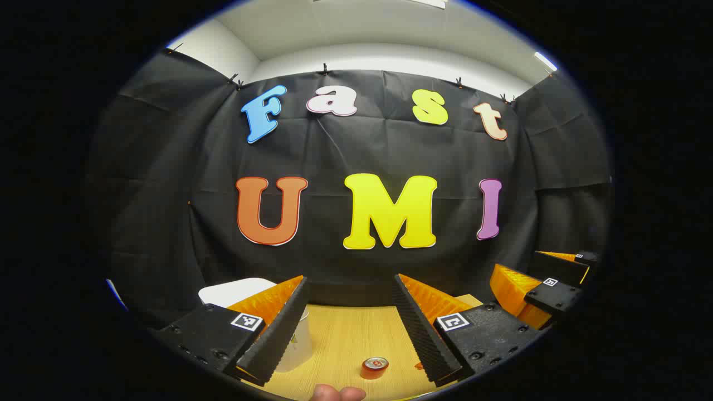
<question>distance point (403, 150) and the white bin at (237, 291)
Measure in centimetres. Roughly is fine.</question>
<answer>72 centimeters.</answer>
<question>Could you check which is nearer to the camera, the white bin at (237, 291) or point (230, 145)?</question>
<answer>The white bin at (237, 291).</answer>
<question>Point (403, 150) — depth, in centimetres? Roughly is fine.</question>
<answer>63 centimeters.</answer>
